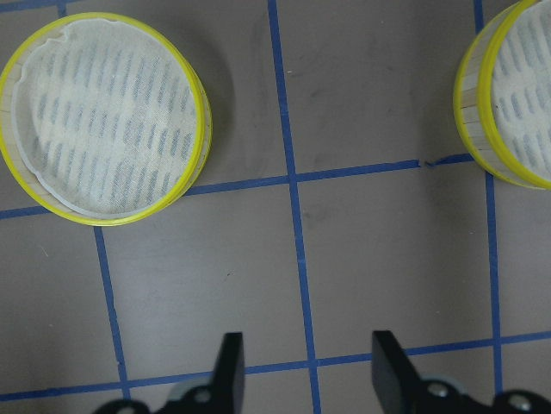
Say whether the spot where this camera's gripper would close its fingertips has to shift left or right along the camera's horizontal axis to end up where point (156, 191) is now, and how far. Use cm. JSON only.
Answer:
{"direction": "left", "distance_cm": 15.2}

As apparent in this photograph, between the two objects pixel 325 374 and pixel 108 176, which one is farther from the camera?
pixel 325 374

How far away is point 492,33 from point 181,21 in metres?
0.341

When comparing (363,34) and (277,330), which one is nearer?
(363,34)

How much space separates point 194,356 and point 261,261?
5.99 inches

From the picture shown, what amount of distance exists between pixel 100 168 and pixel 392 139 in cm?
34.0

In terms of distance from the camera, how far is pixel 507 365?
512 millimetres

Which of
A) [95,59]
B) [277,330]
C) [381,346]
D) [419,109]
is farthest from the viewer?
[277,330]

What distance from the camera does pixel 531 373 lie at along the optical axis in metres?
0.513

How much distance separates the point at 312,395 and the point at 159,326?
0.712 feet

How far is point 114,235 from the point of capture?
0.489 metres

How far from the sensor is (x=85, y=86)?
43.8 cm

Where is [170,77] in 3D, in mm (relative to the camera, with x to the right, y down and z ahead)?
(-121, -139, 435)

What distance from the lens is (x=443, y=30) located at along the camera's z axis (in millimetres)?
460

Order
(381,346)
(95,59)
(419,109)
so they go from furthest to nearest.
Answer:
1. (419,109)
2. (95,59)
3. (381,346)

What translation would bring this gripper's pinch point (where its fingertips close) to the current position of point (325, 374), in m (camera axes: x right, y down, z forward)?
(0.046, 0.160, 0.354)

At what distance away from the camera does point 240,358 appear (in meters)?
0.140

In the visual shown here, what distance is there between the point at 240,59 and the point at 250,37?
0.027 m

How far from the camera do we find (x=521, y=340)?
50.8cm

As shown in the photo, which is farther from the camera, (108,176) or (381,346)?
(108,176)

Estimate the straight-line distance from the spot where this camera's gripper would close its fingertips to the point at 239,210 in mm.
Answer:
336

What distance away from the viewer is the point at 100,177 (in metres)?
0.451

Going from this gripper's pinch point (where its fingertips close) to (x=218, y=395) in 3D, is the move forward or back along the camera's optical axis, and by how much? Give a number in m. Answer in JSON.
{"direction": "back", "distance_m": 0.049}

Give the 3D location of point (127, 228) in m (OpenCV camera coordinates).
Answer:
(-0.187, 0.030, 0.488)

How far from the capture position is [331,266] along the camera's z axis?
49.5 cm

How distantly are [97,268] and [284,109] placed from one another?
30.1 centimetres

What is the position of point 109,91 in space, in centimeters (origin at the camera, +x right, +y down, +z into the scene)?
(-18.9, -12.5, 44.0)
